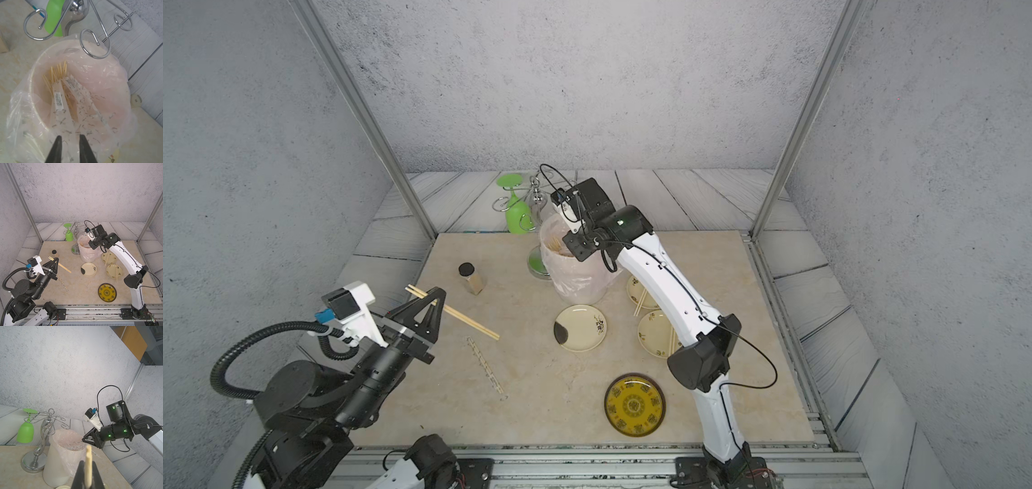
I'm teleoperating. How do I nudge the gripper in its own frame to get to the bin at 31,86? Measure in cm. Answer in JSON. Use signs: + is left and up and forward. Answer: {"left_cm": 6.6, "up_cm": 1.1, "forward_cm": 7.6}
